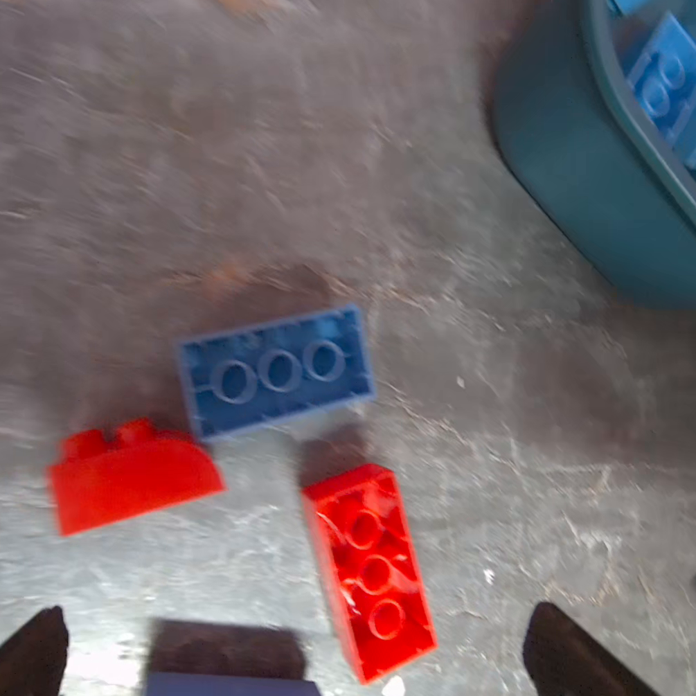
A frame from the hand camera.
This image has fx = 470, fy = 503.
Prompt: how far to the blue lego at pixel x=266, y=373 from the fingertips
Response: 8 centimetres

